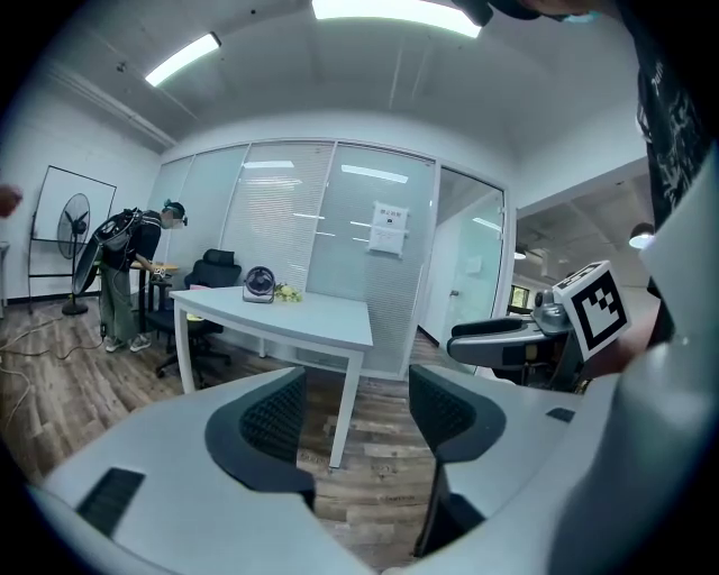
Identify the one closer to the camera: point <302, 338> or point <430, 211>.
point <302, 338>
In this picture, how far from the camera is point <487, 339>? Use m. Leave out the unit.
0.14
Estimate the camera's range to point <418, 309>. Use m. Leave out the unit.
1.62
